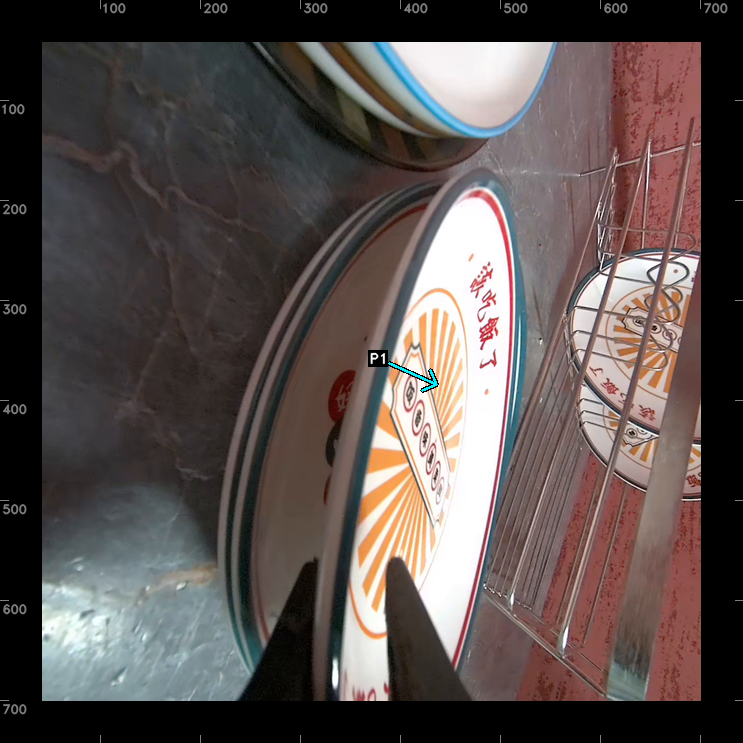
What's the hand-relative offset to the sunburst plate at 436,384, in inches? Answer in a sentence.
1.5in right, 0.4in up and 3.2in forward to get there.

